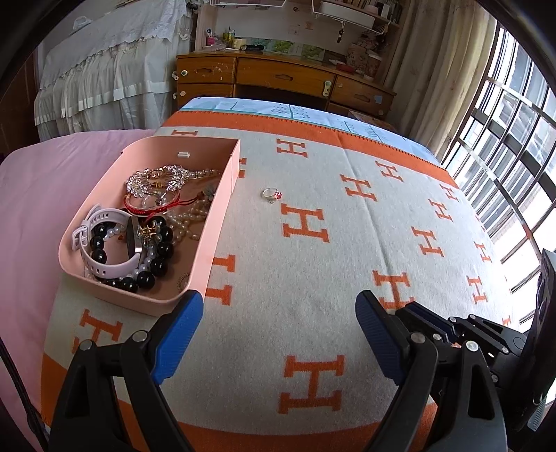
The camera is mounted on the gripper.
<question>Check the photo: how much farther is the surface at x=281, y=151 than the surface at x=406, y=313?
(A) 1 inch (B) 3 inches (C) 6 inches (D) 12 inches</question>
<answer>(C)</answer>
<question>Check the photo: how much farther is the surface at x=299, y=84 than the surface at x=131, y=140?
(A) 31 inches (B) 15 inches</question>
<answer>(B)</answer>
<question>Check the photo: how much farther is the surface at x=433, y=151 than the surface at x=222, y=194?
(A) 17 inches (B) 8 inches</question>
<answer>(A)</answer>
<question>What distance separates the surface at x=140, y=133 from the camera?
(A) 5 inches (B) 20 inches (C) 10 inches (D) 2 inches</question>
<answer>(B)</answer>
